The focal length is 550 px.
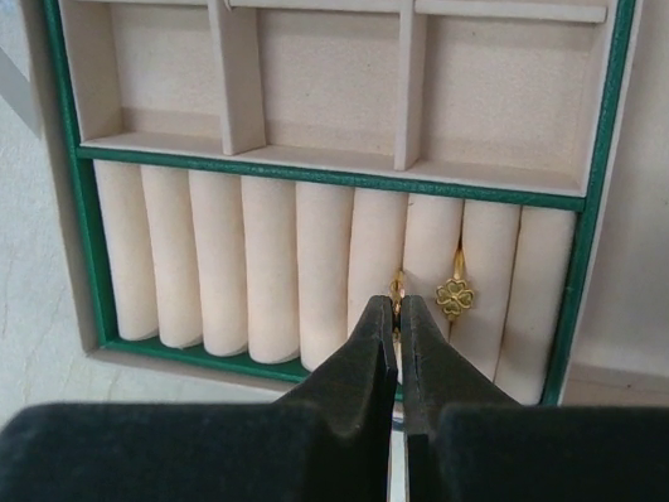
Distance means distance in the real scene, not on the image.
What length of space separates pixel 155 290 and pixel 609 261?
5.56 inches

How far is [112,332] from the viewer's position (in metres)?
0.194

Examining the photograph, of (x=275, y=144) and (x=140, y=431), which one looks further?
(x=275, y=144)

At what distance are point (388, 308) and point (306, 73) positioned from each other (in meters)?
0.071

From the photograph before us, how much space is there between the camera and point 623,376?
157mm

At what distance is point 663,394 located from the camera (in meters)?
0.154

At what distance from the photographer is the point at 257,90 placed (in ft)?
0.524

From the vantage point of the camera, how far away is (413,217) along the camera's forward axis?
0.481 ft

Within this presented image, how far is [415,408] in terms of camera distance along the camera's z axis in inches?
2.97

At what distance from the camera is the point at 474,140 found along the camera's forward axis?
0.147 meters

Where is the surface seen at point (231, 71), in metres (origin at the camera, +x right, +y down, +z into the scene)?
(-0.027, -0.048, 0.150)

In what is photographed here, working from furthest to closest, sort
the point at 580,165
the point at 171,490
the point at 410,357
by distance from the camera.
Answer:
the point at 580,165 > the point at 410,357 > the point at 171,490

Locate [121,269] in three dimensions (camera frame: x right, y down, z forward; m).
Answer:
(-0.067, 0.006, 0.184)

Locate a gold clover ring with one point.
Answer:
[454,295]

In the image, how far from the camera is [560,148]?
0.456ft

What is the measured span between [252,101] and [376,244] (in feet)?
0.176

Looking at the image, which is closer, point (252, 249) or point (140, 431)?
point (140, 431)

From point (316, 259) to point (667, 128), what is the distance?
3.98 inches
